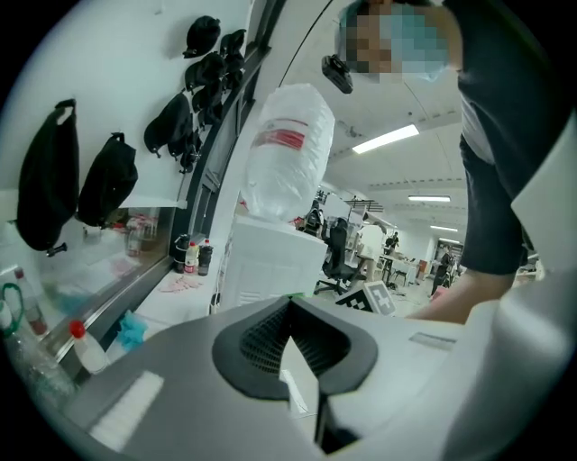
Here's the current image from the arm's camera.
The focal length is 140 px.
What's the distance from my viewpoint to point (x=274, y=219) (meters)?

0.39 m

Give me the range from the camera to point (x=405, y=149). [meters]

1.91 m

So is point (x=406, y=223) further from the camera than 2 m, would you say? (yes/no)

yes

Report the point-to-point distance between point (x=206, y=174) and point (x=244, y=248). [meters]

1.04 m

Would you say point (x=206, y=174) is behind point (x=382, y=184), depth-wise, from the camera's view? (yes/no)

no

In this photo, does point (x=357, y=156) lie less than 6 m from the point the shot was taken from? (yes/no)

yes

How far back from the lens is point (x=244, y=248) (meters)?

0.31 m

